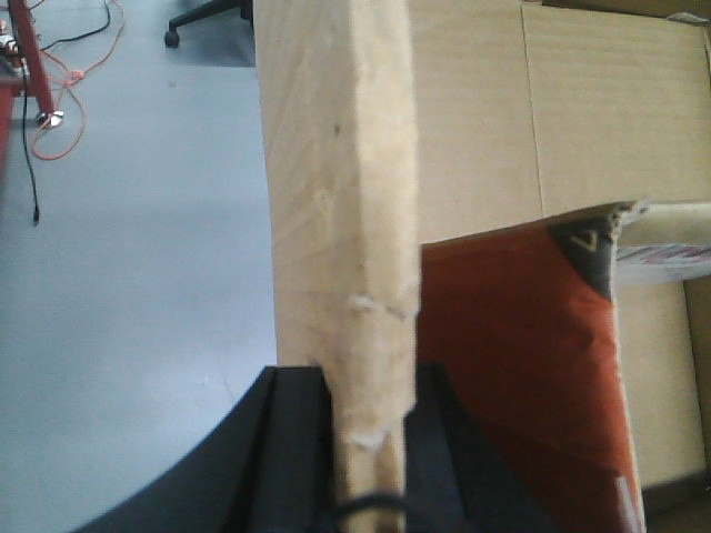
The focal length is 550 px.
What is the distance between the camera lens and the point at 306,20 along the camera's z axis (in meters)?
0.116

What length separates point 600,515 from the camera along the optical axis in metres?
0.145

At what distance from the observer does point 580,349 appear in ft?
0.478

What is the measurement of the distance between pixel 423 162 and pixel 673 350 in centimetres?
18.1

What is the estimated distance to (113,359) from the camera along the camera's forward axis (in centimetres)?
103.5

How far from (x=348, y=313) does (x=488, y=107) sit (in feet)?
0.827

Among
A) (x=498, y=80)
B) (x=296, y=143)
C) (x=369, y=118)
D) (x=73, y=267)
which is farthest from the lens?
(x=73, y=267)

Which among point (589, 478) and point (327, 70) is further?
point (589, 478)

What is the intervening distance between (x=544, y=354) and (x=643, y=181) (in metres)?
0.226

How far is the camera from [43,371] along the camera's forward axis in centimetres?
103.2

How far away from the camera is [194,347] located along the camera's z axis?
3.436 feet

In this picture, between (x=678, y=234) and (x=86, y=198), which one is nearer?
(x=678, y=234)

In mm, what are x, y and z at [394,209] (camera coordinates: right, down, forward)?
(8, -5, 84)

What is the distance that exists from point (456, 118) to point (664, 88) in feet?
0.491

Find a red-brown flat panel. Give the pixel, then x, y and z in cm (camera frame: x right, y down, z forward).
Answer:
[511, 366], at (5.3, 3.9, 17.5)

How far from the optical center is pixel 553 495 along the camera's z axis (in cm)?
16.0

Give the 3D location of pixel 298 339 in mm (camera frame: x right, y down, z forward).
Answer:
(-12, 25, 141)

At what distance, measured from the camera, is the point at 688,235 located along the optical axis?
156 millimetres
